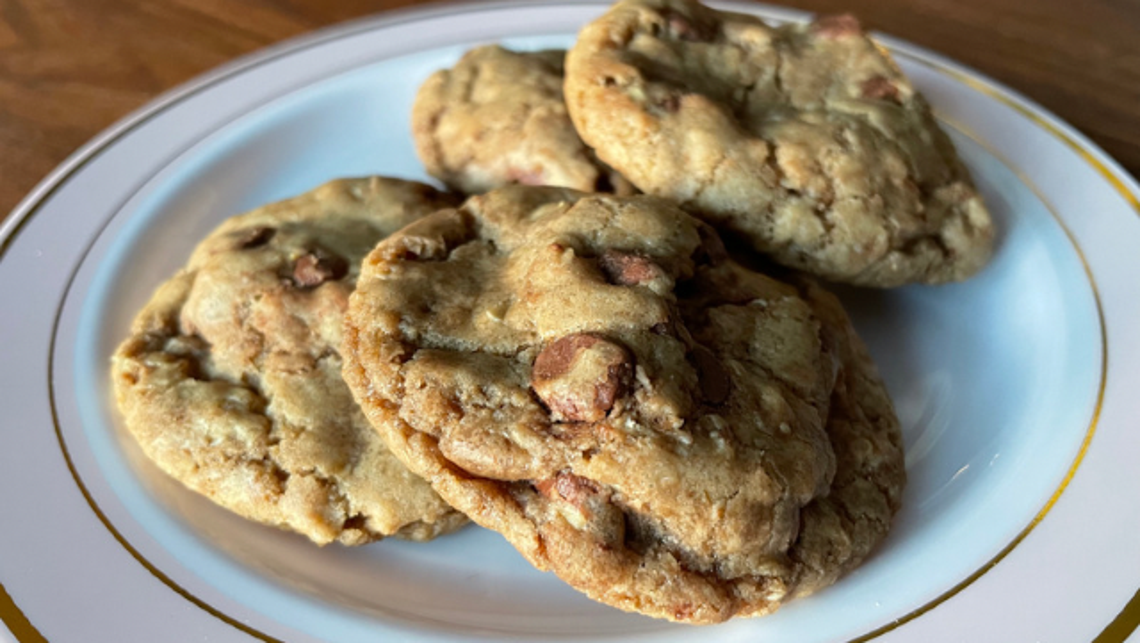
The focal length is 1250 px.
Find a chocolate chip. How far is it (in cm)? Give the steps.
Location: (581, 376)
Edge pixels: (531, 387), (633, 364)
Size in pixels = √((633 - 531)² + (387 - 364)²) = 105 px
Actual size ≈ 1.3 cm
Distance = focal length × actual size / size in pixels = 1250 × 1.3 / 105 = 15.5 cm
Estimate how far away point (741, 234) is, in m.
0.19
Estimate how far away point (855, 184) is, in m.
0.20
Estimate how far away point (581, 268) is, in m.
0.17
